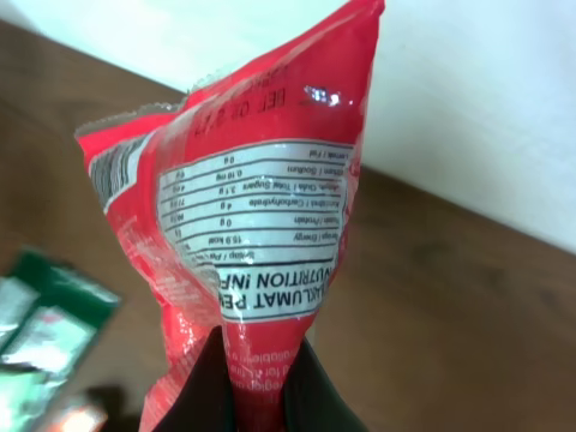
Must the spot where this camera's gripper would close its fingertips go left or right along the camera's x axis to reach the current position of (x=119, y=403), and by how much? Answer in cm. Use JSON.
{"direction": "left", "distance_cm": 17.2}

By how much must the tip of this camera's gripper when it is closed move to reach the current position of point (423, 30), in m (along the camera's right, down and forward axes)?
(0.132, -0.204, 0.272)

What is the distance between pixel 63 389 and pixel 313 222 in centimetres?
45.3

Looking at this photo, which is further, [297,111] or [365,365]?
[365,365]

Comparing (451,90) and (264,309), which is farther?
(451,90)

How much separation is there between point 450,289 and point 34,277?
1.660 feet

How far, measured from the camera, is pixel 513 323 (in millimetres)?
499

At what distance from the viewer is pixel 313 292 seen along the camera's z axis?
2.81 inches

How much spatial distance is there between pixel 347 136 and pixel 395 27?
0.353 meters

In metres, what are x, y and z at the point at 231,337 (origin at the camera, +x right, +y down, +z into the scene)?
(-0.010, 0.022, 0.070)

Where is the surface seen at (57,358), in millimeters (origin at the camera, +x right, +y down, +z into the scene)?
(-251, 155, 398)

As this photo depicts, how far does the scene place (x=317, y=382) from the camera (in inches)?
2.56

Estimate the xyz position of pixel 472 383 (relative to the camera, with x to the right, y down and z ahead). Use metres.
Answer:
(0.208, 0.191, 0.465)

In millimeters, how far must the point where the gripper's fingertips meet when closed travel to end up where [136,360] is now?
386

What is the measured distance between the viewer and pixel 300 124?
0.068 meters

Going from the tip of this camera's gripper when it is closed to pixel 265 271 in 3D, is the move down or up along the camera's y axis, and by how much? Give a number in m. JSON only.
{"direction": "up", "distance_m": 0.025}

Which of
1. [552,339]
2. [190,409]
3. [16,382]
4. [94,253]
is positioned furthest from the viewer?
[552,339]

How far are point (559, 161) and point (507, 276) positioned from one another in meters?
0.159

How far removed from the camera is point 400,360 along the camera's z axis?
464 millimetres

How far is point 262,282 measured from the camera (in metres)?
0.068

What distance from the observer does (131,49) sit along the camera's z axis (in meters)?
0.535

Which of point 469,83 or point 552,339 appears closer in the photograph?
point 469,83

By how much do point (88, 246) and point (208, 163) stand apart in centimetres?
45.3

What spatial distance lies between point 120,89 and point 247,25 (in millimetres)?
242

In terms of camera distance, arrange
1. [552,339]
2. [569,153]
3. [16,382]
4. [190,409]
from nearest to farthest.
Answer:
[190,409]
[16,382]
[569,153]
[552,339]

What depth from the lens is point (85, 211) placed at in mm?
477

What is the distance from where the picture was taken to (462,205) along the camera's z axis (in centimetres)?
55.4
